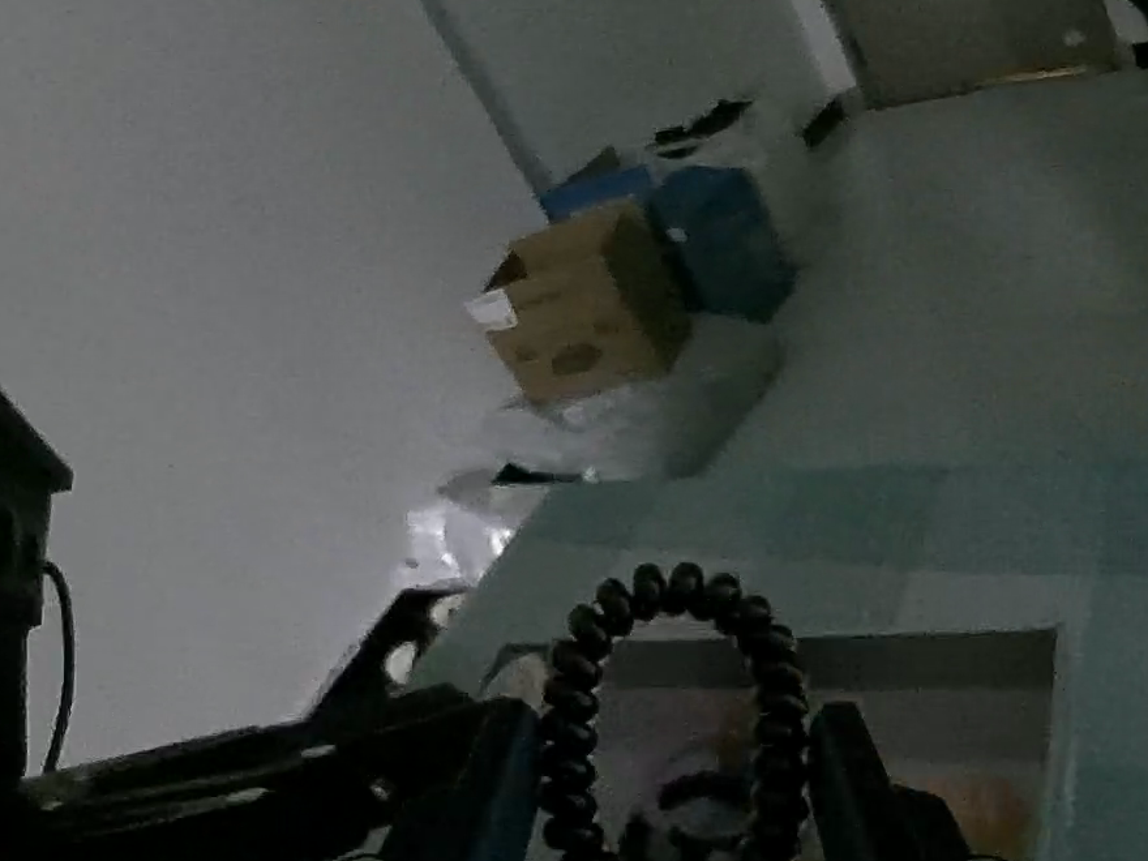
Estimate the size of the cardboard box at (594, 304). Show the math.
Real size ≈ 28.6 cm
Edge pixels: (495, 348), (669, 272)
Apparent size = √((669 − 495)² + (348 − 272)²) = 190 px
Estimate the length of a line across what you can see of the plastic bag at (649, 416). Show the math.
Real size ≈ 42.4 cm
Edge pixels: (532, 470), (779, 358)
Apparent size = √((779 − 532)² + (470 − 358)²) = 271 px
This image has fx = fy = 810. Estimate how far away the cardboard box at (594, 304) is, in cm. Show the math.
Distance from the camera = focal length × real size ÷ apparent size = 810 × 28.6 ÷ 190 = 121.9 cm
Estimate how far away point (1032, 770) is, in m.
0.198
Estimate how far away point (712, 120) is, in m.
1.383
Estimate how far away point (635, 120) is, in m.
1.540
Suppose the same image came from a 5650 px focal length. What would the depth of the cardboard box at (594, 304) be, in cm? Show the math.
Distance from the camera = focal length × real size ÷ apparent size = 5650 × 28.6 ÷ 190 = 850.5 cm
